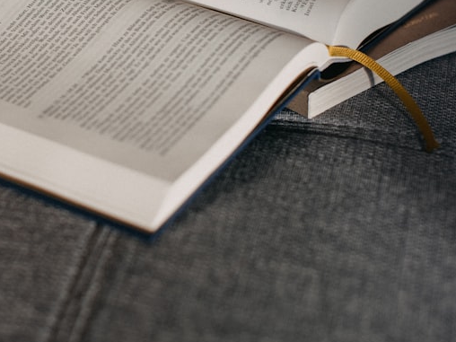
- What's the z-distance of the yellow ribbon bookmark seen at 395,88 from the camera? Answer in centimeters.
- From the viewpoint of this photo, the yellow ribbon bookmark seen at 395,88 is 45.9 cm away.
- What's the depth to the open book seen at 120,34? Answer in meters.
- From where the picture was taken, the open book seen at 120,34 is about 0.464 m away.
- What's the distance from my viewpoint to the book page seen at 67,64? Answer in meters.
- In camera coordinates, the book page seen at 67,64 has a depth of 0.456 m.
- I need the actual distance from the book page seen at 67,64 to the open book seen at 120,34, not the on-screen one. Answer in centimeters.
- Going straight from the book page seen at 67,64 to the open book seen at 120,34 covers 2.9 cm.
